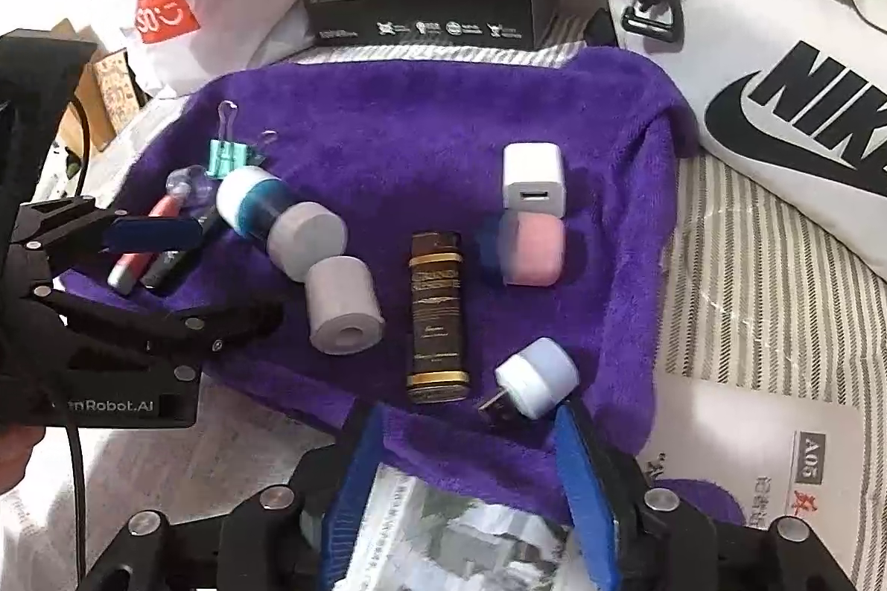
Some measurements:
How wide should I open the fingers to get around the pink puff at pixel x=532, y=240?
about 2.7 cm
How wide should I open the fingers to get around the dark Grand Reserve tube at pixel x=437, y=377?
about 2.0 cm
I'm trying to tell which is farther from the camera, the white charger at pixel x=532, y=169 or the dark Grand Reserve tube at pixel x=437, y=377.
the white charger
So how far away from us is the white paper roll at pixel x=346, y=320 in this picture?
about 17.0 cm
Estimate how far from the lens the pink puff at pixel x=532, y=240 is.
about 18.7 cm
